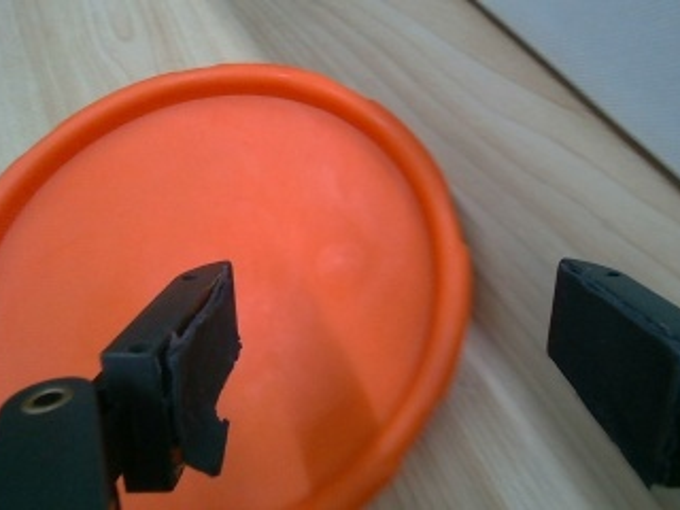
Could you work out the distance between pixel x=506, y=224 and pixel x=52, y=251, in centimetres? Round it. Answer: 15
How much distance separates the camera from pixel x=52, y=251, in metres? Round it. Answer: 0.16
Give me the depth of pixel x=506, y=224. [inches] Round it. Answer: 6
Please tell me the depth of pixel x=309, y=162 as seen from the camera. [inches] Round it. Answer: 6
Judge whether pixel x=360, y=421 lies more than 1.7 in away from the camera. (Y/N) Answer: Y
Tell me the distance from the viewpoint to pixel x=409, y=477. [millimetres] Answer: 113
